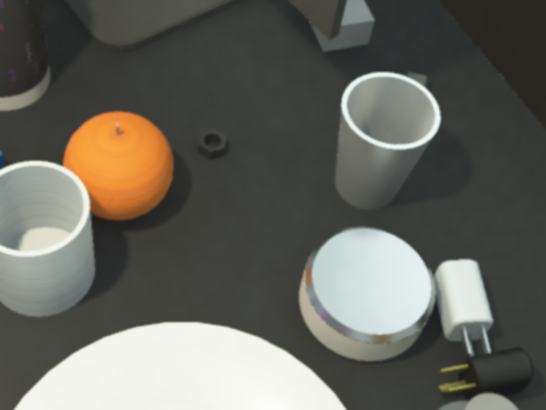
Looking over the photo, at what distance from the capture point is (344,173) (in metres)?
0.631

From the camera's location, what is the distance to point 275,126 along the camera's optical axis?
0.687 metres

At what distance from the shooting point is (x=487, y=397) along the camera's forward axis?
45.5 cm

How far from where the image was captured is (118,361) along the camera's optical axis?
550 millimetres

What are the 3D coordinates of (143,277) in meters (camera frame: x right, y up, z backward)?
(-0.087, -0.048, -0.601)

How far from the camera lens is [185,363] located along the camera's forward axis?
557 millimetres

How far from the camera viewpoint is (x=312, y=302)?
0.569m

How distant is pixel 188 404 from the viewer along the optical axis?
551mm

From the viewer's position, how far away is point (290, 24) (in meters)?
0.751

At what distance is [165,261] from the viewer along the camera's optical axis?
0.609 m
